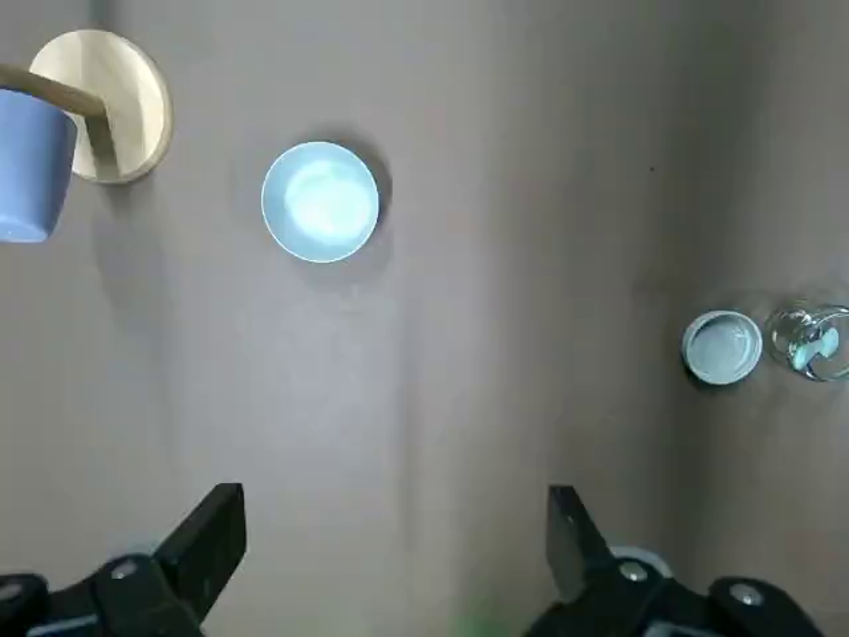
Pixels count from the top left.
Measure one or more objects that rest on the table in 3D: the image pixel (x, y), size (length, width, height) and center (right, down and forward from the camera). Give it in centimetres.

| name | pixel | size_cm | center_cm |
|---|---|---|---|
| light blue bowl | [320, 201] | [12.0, 12.0, 2.2] | [-11.1, -12.4, 55.8] |

